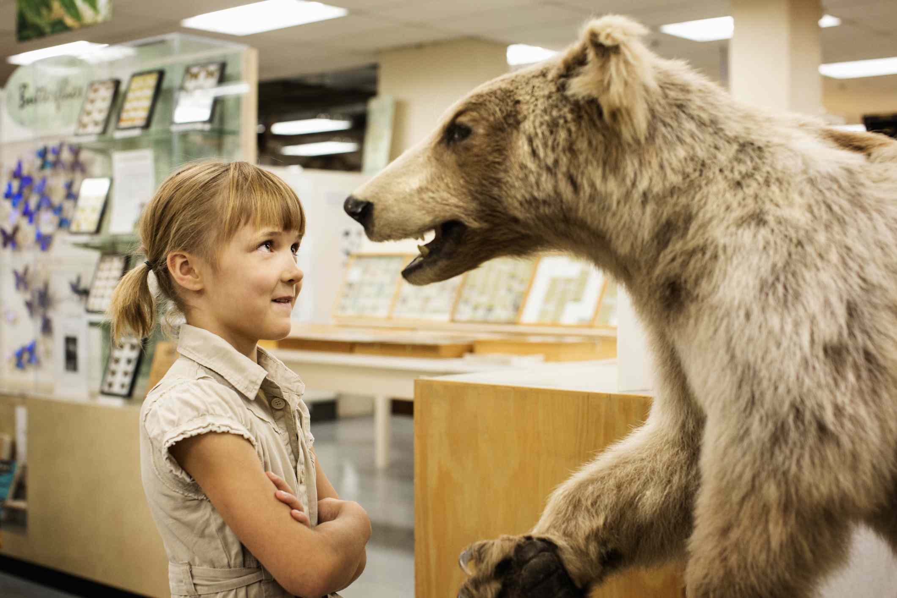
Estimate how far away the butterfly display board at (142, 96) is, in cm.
417.6
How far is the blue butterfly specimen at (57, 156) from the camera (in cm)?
450.4
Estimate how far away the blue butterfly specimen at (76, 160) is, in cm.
441.0
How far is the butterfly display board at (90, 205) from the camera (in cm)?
433.2
